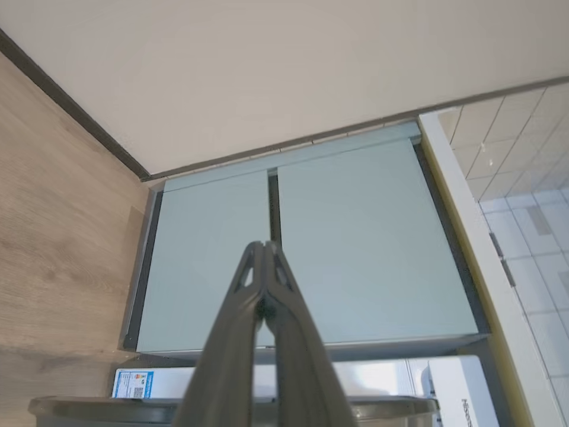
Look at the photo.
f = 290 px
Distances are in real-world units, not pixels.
1. How far would I have to move to get from pixel x=72, y=103 to pixel x=180, y=252 in a straight line?
Around 0.501 meters.
2. Between pixel x=186, y=197 and pixel x=229, y=114, which is nearer the lens?
Pixel x=229, y=114.
3. What is the true 3D distance from pixel x=229, y=114 to pixel x=367, y=283?
Around 0.545 meters.
4. closest to cam between pixel x=180, y=252 and pixel x=367, y=283?
Pixel x=367, y=283.
5. What depth does the camera see pixel x=141, y=304 at?
Around 0.797 meters.
6. What's the range from the camera to pixel x=209, y=104?
Around 0.746 meters.
